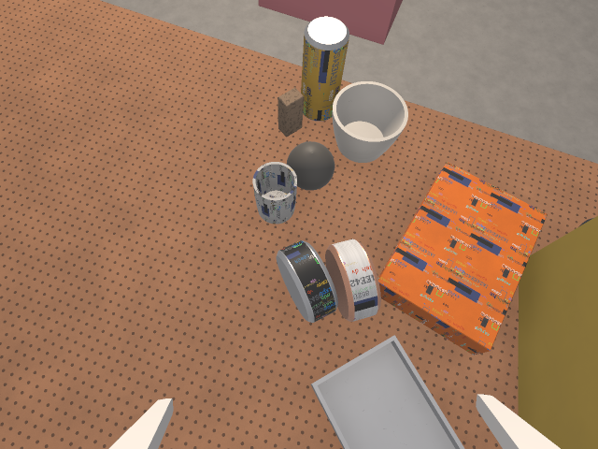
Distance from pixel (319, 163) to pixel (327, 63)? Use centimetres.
approximately 12 cm
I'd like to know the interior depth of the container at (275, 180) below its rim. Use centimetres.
approximately 6 cm
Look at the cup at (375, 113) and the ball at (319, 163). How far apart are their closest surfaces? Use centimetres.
approximately 2 cm
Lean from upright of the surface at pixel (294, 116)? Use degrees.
approximately 0 degrees
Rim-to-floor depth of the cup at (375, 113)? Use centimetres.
approximately 6 cm
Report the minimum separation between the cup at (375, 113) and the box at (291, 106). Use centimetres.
approximately 4 cm
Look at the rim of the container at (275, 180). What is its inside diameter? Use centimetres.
approximately 4 cm
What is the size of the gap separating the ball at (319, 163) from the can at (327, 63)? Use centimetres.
approximately 6 cm
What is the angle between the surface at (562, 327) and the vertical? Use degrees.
approximately 0 degrees
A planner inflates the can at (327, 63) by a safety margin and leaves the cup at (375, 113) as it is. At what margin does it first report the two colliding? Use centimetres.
approximately 1 cm
